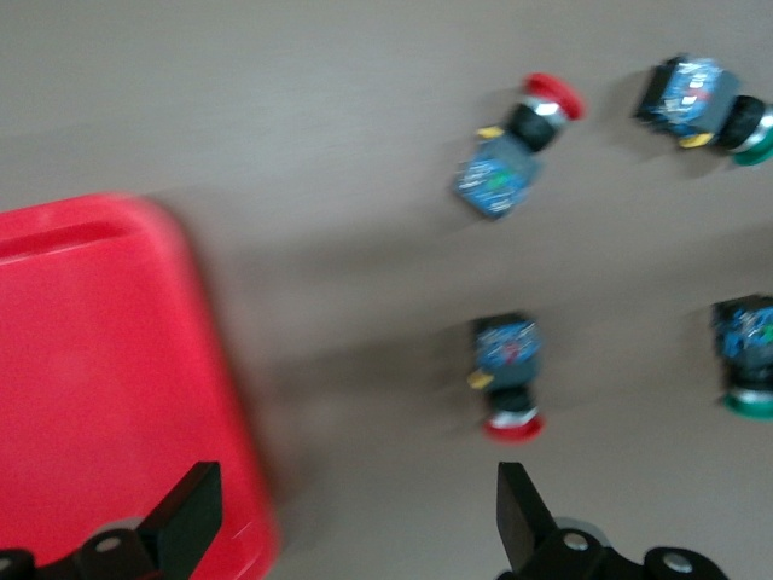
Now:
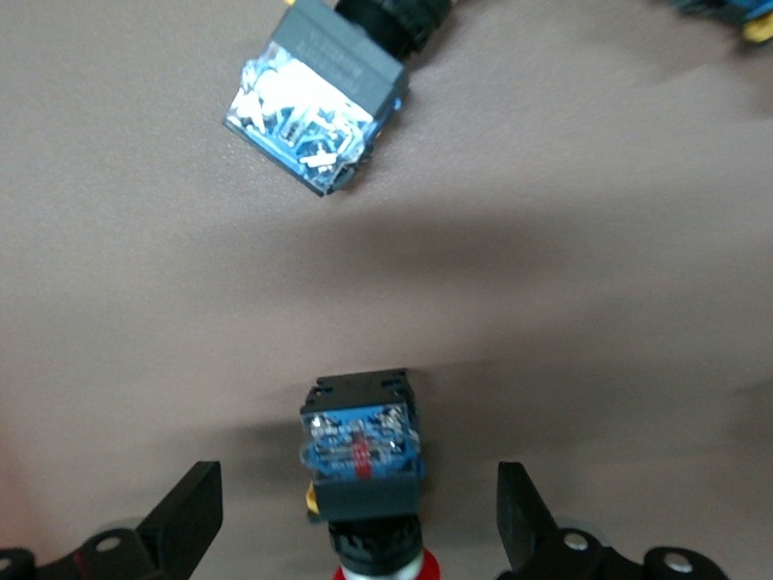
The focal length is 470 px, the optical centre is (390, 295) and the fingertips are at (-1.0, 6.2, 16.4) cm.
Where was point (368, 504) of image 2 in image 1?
[511, 378]
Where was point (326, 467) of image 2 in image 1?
[490, 360]
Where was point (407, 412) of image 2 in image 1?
[533, 328]
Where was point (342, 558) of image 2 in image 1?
[494, 410]
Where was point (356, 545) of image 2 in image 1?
[504, 401]
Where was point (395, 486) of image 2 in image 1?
[525, 368]
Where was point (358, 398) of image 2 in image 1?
[510, 321]
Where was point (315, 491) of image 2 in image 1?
[482, 373]
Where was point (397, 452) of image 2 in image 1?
[527, 350]
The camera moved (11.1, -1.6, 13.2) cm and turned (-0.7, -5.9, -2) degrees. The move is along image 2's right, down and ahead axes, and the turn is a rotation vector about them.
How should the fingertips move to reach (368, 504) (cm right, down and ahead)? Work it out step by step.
Same point in image 1: (511, 378)
Lens distortion: small
Corrected for the turn = (511, 378) rotated by (0.7, 5.9, 2) degrees = (561, 380)
Parallax in x = 561 - 368 = 193 px
Pixels from centre = 561 - 390 = 171 px
Depth = (focal length * move right - pixels from centre * move ahead) / parallax = (470 * 11.1 - 171 * 13.2) / 193 = (5217 - 2257.2) / 193 = 2959.8 / 193 = 15.3 cm
Right of the camera = (x - centre x) * depth / focal length = (368 - 390) * 15.3 / 470 = -0.7 cm
Down from the camera = (y - centre y) * depth / focal length = (504 - 295) * 15.3 / 470 = 6.8 cm
Offset = (right, down, depth) - fingertips = (-0.7, 6.8, 15.3) - (-1.0, 6.2, 16.4) = (0.3, 0.6, -1.1) cm
Would the fingertips close on that exact spot? yes
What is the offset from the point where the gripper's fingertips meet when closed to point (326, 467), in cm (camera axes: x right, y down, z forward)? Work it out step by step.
Same point in image 1: (490, 360)
Lens distortion: small
Corrected for the turn = (490, 360) rotated by (0.7, 5.9, 2) degrees = (539, 360)
Parallax in x = 539 - 326 = 213 px
Pixels from centre = 539 - 390 = 149 px
Depth = (focal length * move right - pixels from centre * move ahead) / parallax = (470 * 11.1 - 149 * 13.2) / 213 = (5217 - 1966.8) / 213 = 3250.2 / 213 = 15.3 cm
Right of the camera = (x - centre x) * depth / focal length = (326 - 390) * 15.3 / 470 = -2.1 cm
Down from the camera = (y - centre y) * depth / focal length = (467 - 295) * 15.3 / 470 = 5.6 cm
Offset = (right, down, depth) - fingertips = (-2.1, 5.6, 15.3) - (-1.0, 6.2, 16.4) = (-1.1, -0.6, -1.1) cm
Would the fingertips close on that exact spot? yes
